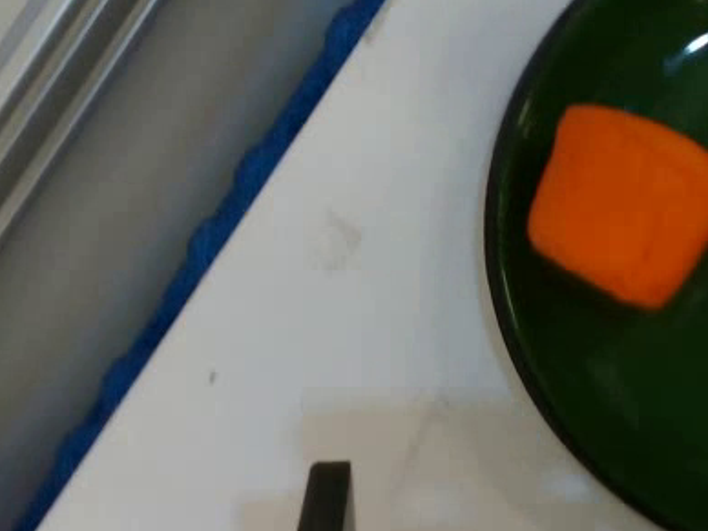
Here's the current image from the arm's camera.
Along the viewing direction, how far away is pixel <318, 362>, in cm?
41.7

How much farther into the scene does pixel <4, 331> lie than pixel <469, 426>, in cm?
34.4

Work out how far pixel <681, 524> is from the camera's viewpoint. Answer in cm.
34.3

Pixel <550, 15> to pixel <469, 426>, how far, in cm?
15.8

